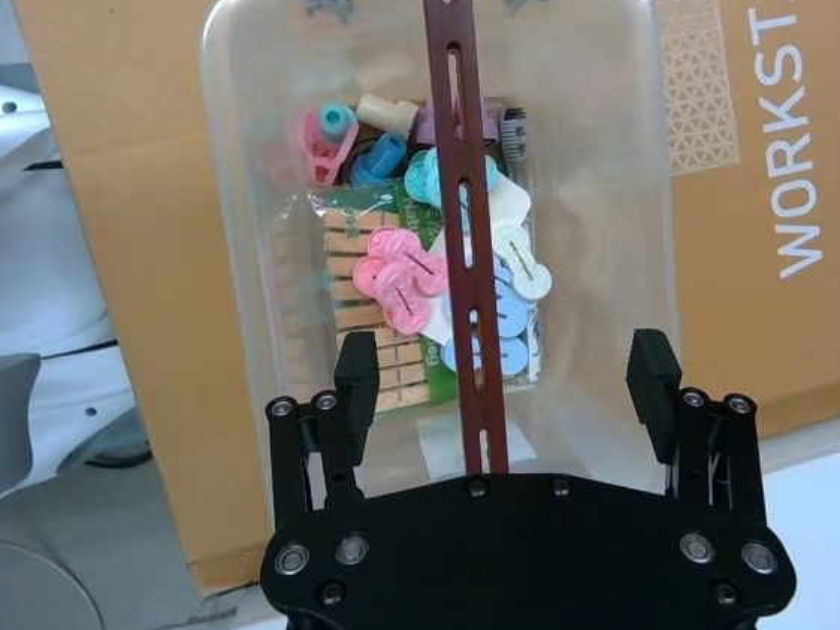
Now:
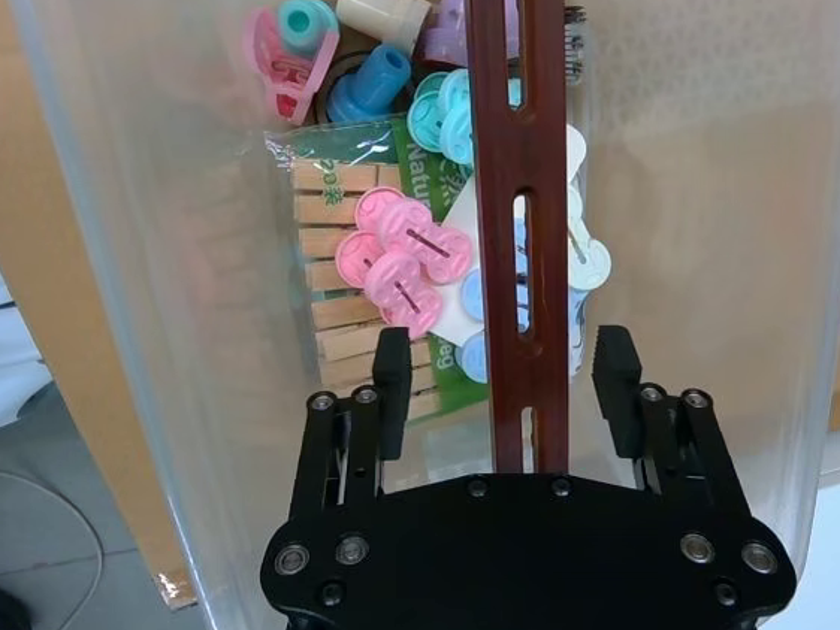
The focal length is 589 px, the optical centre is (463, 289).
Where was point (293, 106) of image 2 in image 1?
[326, 174]
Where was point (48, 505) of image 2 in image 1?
[56, 584]
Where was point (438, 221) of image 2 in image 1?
[425, 248]
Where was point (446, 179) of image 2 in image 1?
[431, 223]
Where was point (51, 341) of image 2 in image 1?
[134, 350]
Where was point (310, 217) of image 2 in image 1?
[335, 247]
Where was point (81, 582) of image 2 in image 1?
out of view
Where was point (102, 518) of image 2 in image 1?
[107, 598]
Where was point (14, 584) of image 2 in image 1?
out of view
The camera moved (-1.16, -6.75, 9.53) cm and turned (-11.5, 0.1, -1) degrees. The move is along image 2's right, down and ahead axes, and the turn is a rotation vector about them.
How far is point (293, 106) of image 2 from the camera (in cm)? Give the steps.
Match in image 1: (326, 174)
Lens distortion: small
Without the rotation = (326, 174) rotated by (11.5, -0.1, 1) degrees = (319, 42)
Shift in y = 42 − 106 = -64 px
Pixels from centre = 42 − 289 = -247 px
Depth = (focal length × move down − pixels from centre × move ahead) ÷ shift = (589 × (-6.75) − (-247) × 9.53) ÷ (-64) = (-3975.75 − (-2353.91)) ÷ (-64) = -1621.84 ÷ (-64) = 25.3 cm
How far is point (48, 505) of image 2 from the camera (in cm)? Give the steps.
Match in image 1: (56, 584)
Lens distortion: small
Without the rotation = (56, 584) rotated by (11.5, -0.1, 1) degrees = (80, 442)
Shift in y = 442 − 505 = -63 px
Pixels from centre = 442 − 289 = 153 px
Depth = (focal length × move down − pixels from centre × move ahead) ÷ shift = (589 × (-6.75) − 153 × 9.53) ÷ (-63) = (-3975.75 − 1458.09) ÷ (-63) = -5433.84 ÷ (-63) = 86.3 cm
